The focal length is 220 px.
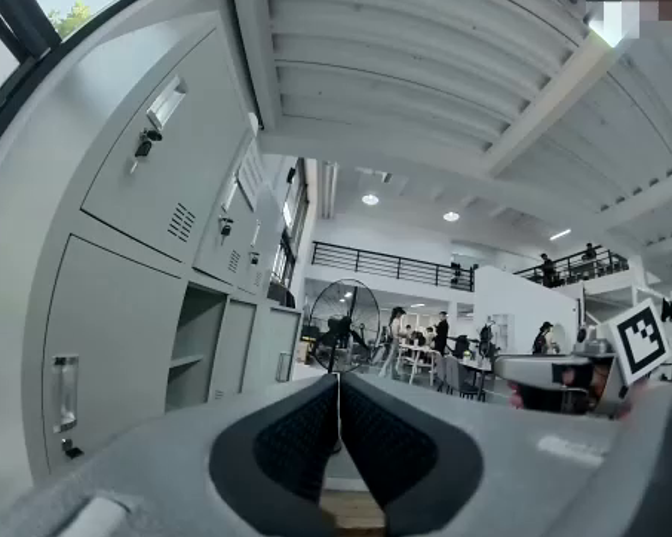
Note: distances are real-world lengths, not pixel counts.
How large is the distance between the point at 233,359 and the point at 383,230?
15.706 ft

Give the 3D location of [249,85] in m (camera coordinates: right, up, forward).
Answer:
(-0.593, 1.242, 1.213)

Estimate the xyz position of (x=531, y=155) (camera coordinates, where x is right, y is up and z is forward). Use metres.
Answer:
(1.768, 1.027, 1.490)

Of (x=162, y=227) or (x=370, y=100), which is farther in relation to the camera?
(x=370, y=100)

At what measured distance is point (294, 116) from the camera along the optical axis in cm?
166.7

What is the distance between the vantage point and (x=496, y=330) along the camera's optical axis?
5.322m

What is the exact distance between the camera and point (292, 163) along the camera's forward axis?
2.799 m

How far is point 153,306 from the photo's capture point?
1.134ft

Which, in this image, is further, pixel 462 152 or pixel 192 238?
pixel 462 152

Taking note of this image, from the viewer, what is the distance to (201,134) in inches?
14.86

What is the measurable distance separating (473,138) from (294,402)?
219.2cm

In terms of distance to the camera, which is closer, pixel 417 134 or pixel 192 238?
pixel 192 238

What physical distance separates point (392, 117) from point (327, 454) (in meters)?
1.989

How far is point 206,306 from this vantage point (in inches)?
27.13

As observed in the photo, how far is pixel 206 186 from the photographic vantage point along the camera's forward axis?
45.3 centimetres

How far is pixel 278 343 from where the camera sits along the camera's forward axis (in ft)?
2.344

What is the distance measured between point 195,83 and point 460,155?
202.2 cm

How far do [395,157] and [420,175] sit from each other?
0.971 feet

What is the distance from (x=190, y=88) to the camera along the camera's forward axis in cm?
29.9

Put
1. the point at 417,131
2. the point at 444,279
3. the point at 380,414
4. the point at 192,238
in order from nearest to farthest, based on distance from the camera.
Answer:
1. the point at 380,414
2. the point at 192,238
3. the point at 417,131
4. the point at 444,279

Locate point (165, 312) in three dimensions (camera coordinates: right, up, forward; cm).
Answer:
(-34.0, -8.8, 38.3)

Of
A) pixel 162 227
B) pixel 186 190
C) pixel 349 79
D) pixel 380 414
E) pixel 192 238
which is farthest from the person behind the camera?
pixel 349 79

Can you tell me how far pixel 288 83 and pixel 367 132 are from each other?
2.384 ft
